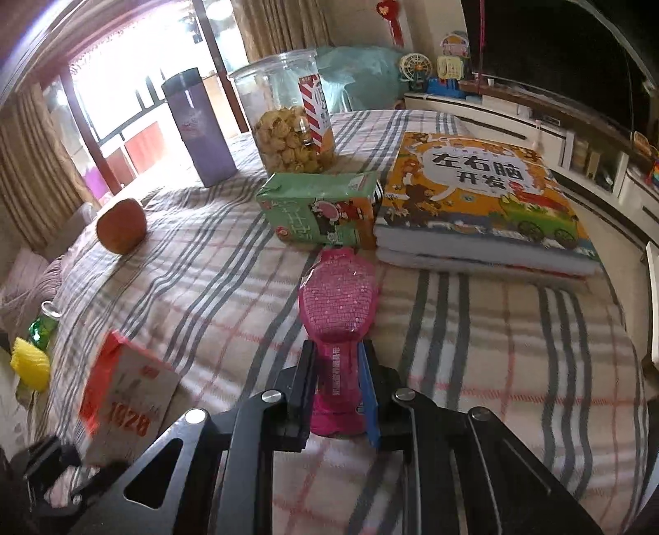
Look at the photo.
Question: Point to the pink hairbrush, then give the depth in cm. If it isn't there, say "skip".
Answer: column 340, row 301, 12.6 centimeters

